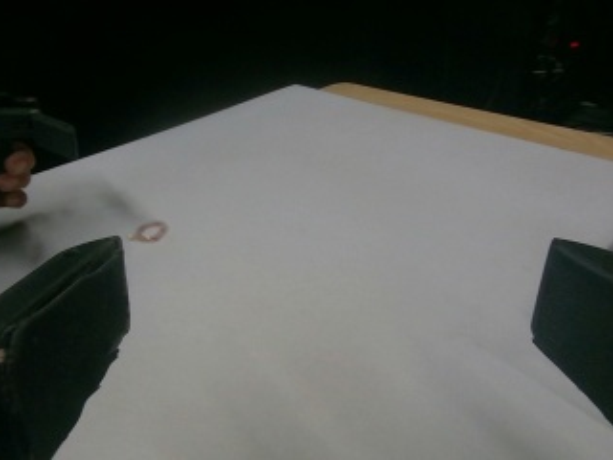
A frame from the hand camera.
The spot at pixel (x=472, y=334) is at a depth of 9.0 in.
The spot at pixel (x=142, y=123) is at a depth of 25.1 in.
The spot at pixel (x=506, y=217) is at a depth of 12.4 in.
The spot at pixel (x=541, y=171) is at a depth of 14.3 in.
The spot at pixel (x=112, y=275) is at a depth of 3.0 in.
